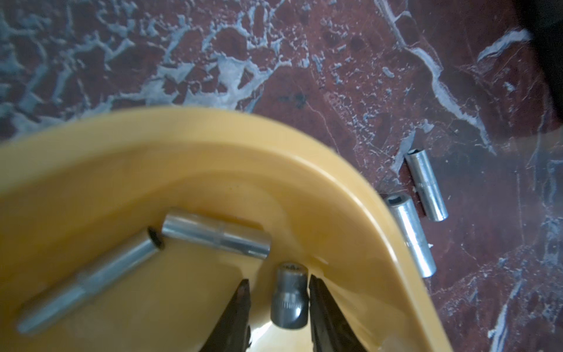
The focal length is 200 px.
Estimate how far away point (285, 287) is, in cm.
8.7
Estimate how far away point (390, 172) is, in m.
0.13
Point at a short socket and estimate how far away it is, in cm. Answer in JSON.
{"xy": [287, 300], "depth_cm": 8.5}
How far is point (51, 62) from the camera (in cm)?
7.9
